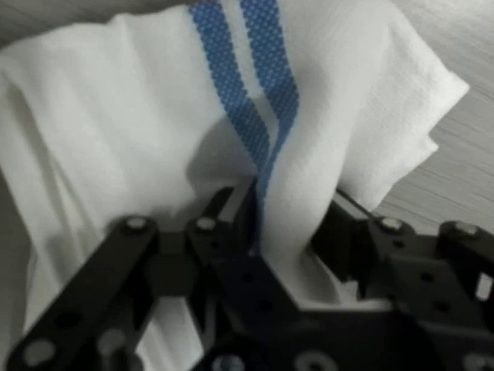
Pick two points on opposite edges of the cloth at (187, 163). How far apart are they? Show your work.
Physical size ~ 14.6 cm
Edge pixels: (13, 195), (439, 119)
Size in the image = sqrt((439 - 13)**2 + (195 - 119)**2) = 433 px
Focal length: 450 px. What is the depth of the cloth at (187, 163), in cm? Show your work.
Distance = focal length * physical size / size in the image = 450 * 14.6 / 433 = 15.2 cm
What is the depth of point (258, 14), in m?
0.134
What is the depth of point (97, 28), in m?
0.135
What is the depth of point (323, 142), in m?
0.135
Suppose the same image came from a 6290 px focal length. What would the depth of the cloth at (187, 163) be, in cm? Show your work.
Distance = focal length * physical size / size in the image = 6290 * 14.6 / 433 = 212.1 cm
